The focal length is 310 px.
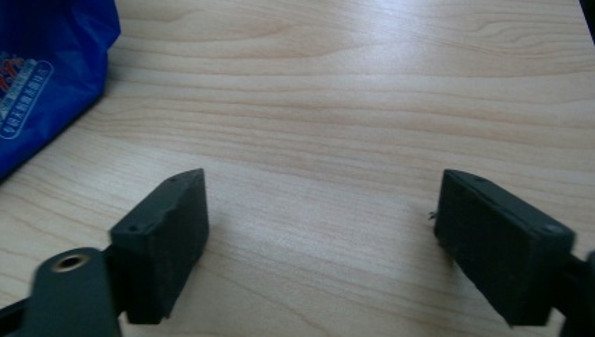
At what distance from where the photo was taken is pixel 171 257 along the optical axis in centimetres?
6.6

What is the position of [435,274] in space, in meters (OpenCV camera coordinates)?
(0.043, 0.033, 0.095)

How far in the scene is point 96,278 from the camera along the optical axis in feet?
0.17

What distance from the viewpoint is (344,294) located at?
0.09 metres

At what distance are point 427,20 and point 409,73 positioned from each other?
42 millimetres

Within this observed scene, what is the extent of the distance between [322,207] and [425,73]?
81mm

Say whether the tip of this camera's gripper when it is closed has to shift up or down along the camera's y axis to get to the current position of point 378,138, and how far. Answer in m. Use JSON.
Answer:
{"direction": "up", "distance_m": 0.018}

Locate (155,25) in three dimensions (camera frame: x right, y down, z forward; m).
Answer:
(-0.073, -0.074, 0.157)

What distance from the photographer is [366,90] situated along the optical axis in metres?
0.13

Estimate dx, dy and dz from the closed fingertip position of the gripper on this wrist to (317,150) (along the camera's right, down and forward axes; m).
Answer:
(-0.001, -0.013, 0.005)

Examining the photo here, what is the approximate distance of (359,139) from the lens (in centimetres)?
11.9

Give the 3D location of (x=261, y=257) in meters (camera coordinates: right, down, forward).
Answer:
(-0.011, 0.029, 0.098)

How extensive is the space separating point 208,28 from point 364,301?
144 millimetres

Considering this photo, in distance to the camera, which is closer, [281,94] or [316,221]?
[316,221]

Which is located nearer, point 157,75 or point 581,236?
point 581,236

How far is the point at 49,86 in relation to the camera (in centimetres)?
12.2

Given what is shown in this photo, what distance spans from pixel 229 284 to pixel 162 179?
46 mm

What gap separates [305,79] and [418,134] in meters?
0.05

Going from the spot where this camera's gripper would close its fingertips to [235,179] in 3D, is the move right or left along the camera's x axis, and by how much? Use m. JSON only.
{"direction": "left", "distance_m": 0.031}

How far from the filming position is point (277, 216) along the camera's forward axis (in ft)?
0.34

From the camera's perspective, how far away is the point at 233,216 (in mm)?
104

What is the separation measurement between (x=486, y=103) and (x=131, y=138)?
0.481 feet

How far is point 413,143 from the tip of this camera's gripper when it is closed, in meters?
0.04

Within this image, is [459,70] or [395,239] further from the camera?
[459,70]

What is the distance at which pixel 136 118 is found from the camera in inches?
4.96
